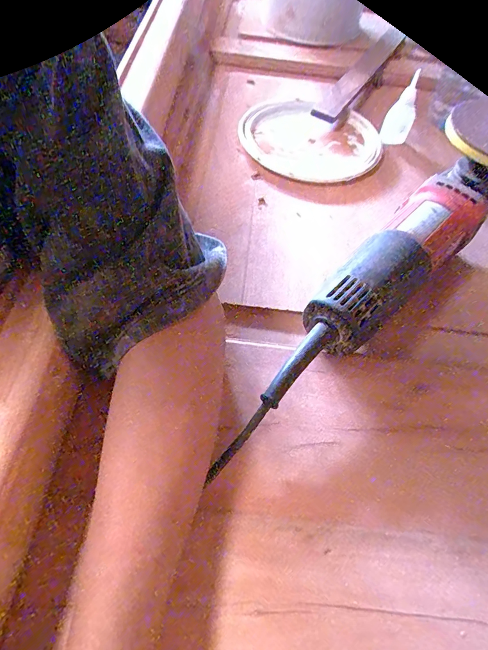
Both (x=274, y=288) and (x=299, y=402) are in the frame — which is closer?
(x=299, y=402)

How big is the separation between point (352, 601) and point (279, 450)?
0.094 metres

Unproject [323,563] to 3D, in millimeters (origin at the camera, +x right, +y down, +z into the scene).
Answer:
(49, 145, 232)

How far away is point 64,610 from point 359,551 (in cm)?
17.2

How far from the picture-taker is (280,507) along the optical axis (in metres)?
0.245

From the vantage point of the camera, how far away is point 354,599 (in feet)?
0.728

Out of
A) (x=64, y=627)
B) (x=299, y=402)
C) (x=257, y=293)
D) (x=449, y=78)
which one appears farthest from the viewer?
(x=449, y=78)

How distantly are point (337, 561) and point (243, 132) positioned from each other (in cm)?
46.4

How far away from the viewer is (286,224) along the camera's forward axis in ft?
1.305

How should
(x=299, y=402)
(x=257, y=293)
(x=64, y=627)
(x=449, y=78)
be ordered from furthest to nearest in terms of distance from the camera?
1. (x=449, y=78)
2. (x=257, y=293)
3. (x=299, y=402)
4. (x=64, y=627)

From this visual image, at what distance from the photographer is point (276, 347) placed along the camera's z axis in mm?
309

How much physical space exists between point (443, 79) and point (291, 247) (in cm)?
31.4

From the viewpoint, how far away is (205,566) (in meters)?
0.225

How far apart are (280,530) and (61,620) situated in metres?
0.128

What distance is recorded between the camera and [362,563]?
0.232 meters

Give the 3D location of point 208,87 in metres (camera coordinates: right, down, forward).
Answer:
(-0.051, -0.340, 0.544)

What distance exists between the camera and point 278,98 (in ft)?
1.731

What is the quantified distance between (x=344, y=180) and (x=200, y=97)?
24.3 centimetres

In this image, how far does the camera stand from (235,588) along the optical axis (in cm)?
21.8

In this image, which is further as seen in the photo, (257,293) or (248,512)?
(257,293)

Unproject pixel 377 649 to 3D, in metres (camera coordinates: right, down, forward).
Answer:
(0.074, 0.179, 0.210)

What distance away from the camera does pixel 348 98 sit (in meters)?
0.519

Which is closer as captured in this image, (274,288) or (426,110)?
(274,288)
